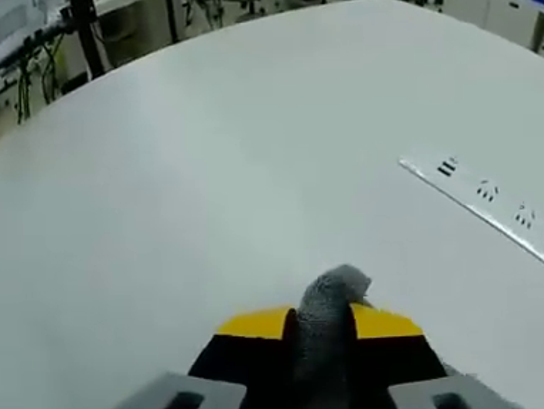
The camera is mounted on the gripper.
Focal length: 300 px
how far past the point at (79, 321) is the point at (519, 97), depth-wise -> 0.136m
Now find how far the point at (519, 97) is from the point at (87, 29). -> 0.831m
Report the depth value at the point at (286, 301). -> 0.180m
